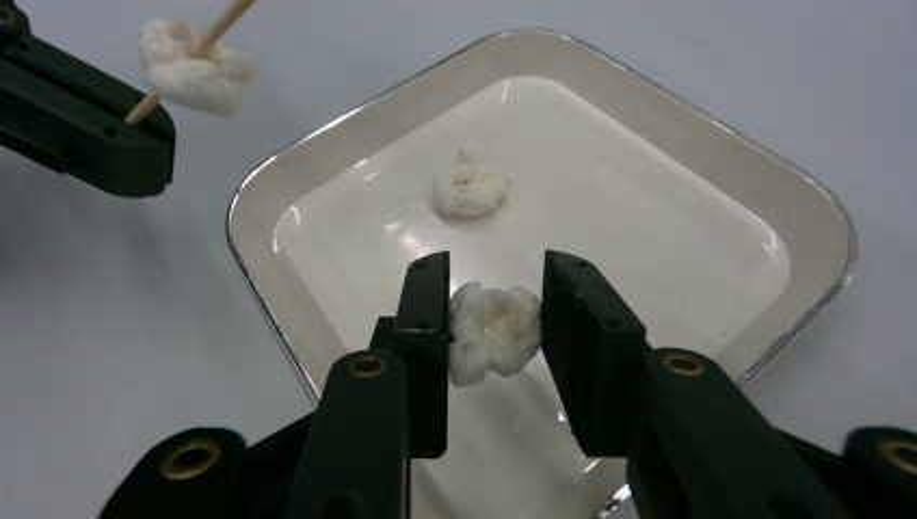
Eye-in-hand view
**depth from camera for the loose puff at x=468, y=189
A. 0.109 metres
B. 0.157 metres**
B

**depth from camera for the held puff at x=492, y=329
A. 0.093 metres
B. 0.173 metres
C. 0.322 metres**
A

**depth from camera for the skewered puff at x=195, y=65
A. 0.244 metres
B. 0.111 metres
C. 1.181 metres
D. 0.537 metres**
B

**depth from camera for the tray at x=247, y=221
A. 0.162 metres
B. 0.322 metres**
A

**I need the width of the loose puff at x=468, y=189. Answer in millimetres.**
22 millimetres

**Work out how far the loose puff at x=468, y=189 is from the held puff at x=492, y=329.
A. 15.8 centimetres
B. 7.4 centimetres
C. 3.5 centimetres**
B

